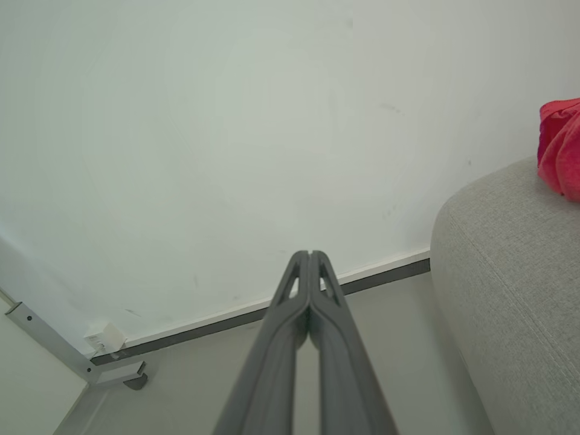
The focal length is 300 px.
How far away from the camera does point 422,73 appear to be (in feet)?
1.826

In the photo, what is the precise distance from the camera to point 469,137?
0.596m

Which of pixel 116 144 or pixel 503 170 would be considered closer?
pixel 503 170

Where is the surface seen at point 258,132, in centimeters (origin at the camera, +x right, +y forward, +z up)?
(-6.5, 64.7, 17.9)

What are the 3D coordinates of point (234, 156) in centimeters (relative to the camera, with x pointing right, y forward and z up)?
(-12.2, 67.7, 13.4)

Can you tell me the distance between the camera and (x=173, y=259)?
827mm

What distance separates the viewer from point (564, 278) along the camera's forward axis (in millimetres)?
220

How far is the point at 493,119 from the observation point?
0.574m

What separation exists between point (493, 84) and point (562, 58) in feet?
0.416

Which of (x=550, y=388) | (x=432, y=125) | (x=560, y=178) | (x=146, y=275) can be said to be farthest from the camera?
(x=146, y=275)

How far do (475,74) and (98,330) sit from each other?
3.987 feet

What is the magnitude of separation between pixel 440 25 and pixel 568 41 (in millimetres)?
238

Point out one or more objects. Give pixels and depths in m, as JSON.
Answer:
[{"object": "seat", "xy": [538, 289], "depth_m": 0.232}]

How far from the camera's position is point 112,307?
940mm

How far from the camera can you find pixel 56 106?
67.3cm

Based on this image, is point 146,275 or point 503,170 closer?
point 503,170

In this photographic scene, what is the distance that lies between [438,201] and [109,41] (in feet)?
2.473

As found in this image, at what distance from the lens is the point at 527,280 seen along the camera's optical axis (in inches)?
9.67
